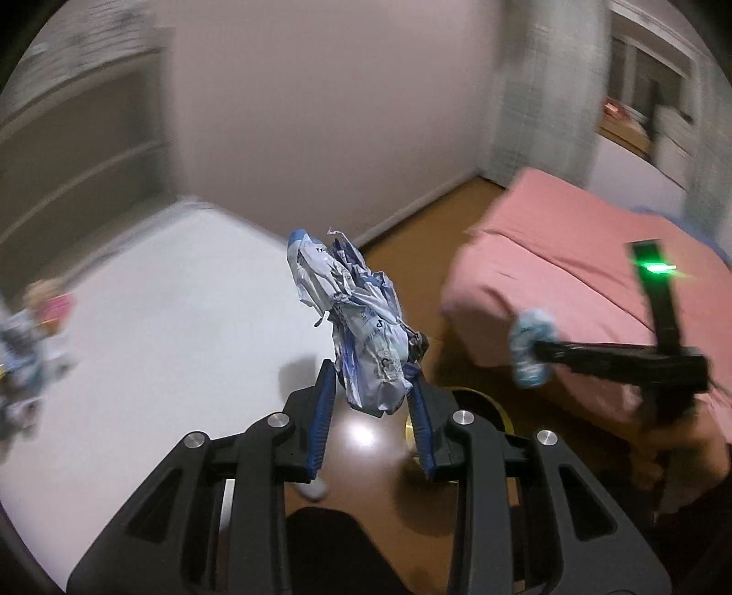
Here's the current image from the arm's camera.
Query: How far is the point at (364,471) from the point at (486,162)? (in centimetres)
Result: 292.5
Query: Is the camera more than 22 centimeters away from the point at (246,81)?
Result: yes
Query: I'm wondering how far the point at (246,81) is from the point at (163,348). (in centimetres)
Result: 67.5
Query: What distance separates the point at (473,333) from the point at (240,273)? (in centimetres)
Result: 58.7
